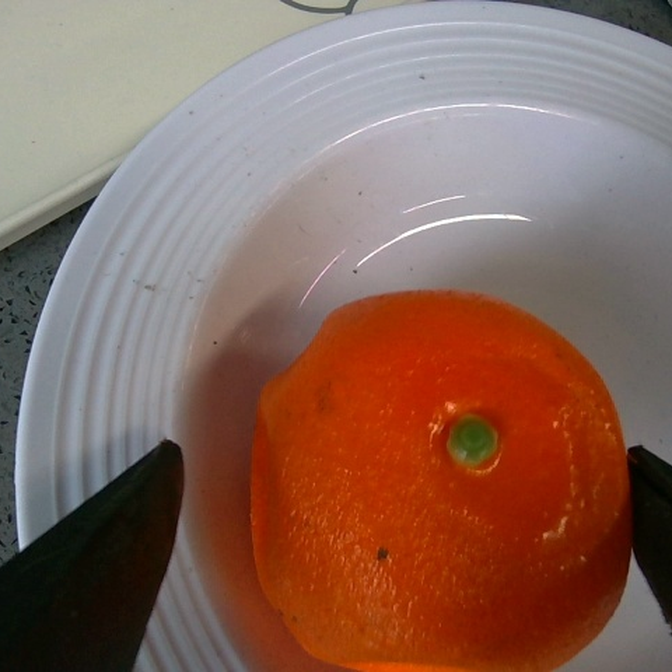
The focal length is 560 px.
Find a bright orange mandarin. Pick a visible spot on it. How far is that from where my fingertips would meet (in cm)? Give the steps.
Where the fingertips would meet: pixel (394, 461), depth ≈ 10.2 cm
Bright orange mandarin: pixel (444, 532), depth ≈ 8.4 cm
Ahead = object depth − fingertip depth = 8.4 − 10.2 = -1.8 cm
Right of the fingertips ≈ 0.6 cm
Down from the fingertips ≈ 0.7 cm
Straight-line distance = √(ahead² + right² + down²) = √((-1.8)² + 0.6² + 0.7²) = 2.0 cm
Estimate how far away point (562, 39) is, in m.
0.150
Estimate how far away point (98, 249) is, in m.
0.117
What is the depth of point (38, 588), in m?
0.065
